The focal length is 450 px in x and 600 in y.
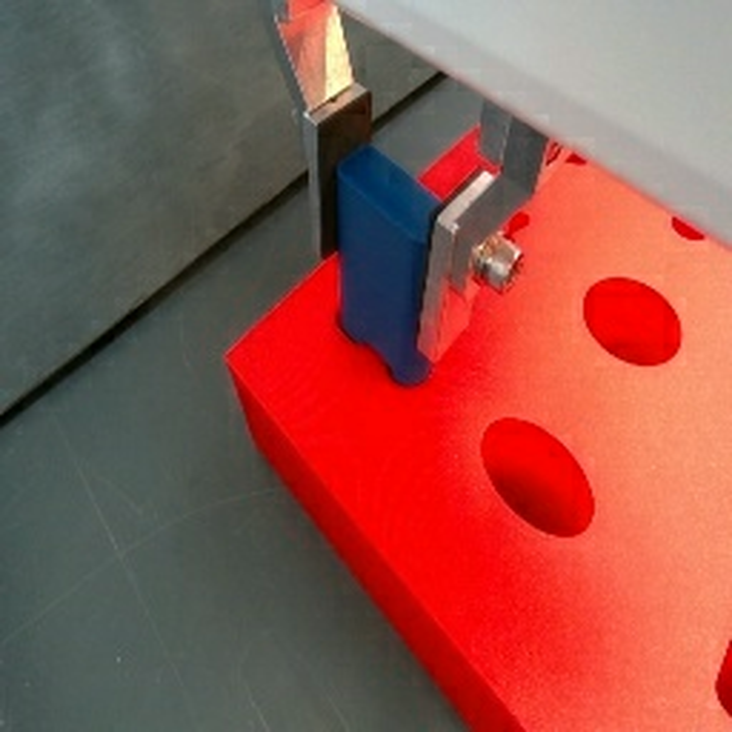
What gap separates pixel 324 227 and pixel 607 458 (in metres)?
0.109

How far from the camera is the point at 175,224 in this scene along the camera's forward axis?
0.865 feet

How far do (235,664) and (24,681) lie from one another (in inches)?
3.23

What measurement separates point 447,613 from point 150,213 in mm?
229

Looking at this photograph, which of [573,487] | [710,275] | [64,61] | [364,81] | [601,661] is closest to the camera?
[601,661]

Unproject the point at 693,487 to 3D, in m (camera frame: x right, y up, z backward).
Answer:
(0.105, -0.028, -0.139)

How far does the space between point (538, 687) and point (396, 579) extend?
4.4 cm

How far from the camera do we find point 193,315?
25.7 centimetres

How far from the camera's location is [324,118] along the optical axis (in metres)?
0.127

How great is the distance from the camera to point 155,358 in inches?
9.60

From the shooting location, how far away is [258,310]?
0.841 ft

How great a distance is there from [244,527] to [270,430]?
42 millimetres

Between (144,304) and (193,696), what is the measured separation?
6.66 inches

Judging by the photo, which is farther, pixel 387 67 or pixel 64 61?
pixel 387 67

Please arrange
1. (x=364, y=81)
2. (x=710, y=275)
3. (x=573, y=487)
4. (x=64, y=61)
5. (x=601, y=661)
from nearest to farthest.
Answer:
(x=601, y=661), (x=573, y=487), (x=710, y=275), (x=64, y=61), (x=364, y=81)

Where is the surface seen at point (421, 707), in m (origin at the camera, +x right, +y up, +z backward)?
(0.023, -0.091, -0.159)

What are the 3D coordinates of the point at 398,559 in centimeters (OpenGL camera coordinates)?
(1.3, -4.3, -13.6)

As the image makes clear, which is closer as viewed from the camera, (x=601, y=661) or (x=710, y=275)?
(x=601, y=661)

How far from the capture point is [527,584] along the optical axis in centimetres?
12.9

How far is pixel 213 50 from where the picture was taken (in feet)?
0.895

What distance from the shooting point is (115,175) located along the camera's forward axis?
0.248 meters

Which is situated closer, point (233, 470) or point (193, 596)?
point (193, 596)

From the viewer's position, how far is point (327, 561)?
186 mm
